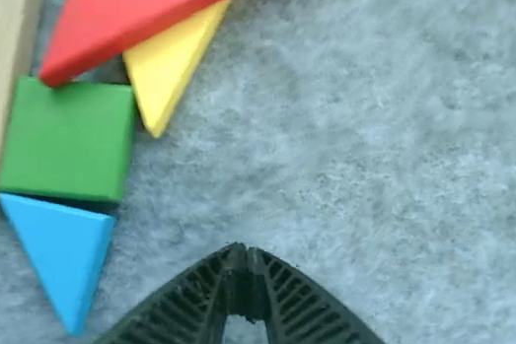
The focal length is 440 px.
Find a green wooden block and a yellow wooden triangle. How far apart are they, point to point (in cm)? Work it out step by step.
Green wooden block: pixel (68, 145), depth ≈ 13.0 cm
Yellow wooden triangle: pixel (162, 63), depth ≈ 13.3 cm
Gap in the image plane ≈ 3.6 cm
Depth gap = 13.3 − 13.0 = 0.3 cm
Distance = √(gap in the image plane² + depth gap²) = √(3.6² + 0.3²) = 3.6 cm
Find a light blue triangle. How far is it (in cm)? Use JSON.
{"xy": [63, 239], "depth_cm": 12.8}
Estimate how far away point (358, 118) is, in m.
0.142
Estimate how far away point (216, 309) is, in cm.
10.3
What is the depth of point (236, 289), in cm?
11.5
